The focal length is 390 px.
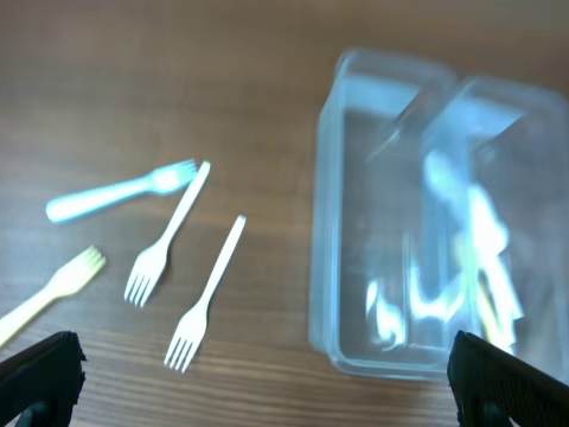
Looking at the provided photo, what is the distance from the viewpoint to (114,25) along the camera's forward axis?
46.5 cm

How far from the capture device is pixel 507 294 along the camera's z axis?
0.457 m

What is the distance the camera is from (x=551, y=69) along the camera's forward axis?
0.606m

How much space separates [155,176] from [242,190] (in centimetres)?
9.7

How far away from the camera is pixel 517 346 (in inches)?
17.90

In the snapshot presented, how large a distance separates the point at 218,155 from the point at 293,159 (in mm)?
89

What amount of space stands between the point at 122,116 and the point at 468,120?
428 mm

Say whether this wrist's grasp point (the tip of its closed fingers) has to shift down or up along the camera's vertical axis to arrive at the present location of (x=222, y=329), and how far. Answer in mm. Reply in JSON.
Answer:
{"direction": "down", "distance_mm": 84}

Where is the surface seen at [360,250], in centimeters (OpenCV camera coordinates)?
(8.7, 4.3, 44.8)

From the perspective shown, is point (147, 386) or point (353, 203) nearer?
point (147, 386)

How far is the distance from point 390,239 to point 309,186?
113 mm

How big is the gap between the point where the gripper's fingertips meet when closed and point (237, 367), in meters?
0.313

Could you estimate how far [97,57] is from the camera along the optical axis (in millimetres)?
448

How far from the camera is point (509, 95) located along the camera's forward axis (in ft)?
1.481

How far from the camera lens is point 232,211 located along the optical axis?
42.8cm

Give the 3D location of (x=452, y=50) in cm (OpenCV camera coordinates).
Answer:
(24.5, -23.9, 57.3)

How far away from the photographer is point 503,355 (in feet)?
0.261

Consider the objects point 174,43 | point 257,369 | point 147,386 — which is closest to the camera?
point 147,386

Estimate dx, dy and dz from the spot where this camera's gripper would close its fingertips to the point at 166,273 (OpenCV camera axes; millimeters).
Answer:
(-117, 28, 298)

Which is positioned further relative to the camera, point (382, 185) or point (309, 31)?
point (309, 31)

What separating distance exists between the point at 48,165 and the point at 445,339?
47.6 centimetres

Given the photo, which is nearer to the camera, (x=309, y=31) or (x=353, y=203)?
(x=353, y=203)

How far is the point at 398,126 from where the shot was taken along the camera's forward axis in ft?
1.663

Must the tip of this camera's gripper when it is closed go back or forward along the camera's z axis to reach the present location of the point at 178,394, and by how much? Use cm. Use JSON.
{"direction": "forward", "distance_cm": 26.7}

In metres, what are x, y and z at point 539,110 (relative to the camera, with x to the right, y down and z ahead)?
(0.300, -0.121, 0.463)

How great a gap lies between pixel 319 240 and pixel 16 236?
308mm

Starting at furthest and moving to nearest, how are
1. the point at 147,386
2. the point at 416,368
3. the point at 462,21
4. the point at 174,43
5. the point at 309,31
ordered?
the point at 462,21 > the point at 309,31 > the point at 174,43 > the point at 416,368 > the point at 147,386
